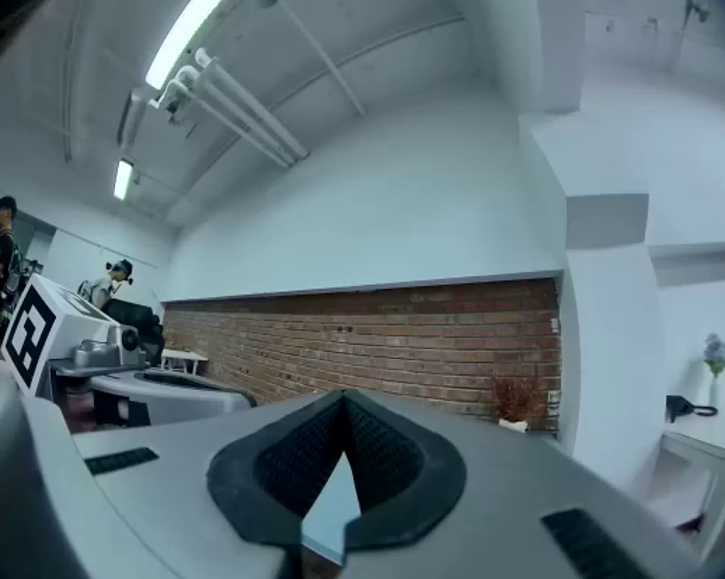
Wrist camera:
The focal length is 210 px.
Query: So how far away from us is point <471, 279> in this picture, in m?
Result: 0.914 m
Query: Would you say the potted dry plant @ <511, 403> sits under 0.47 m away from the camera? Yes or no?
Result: no
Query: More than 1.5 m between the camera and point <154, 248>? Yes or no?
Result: yes
